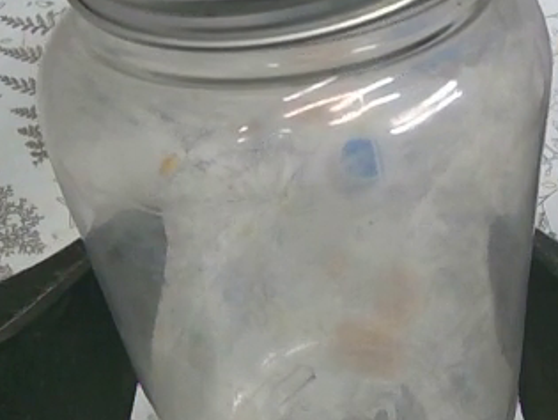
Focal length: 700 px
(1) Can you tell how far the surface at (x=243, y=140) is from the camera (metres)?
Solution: Depth: 0.073 metres.
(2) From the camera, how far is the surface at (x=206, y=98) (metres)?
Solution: 0.072 metres or so.
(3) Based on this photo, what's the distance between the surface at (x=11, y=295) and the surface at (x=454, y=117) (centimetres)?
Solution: 6.6 centimetres or so.
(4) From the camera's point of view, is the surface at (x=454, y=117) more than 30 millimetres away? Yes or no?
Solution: yes
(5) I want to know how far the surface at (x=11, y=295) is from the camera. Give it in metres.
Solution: It's 0.102 metres away.
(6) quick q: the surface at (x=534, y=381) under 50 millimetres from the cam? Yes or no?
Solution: no
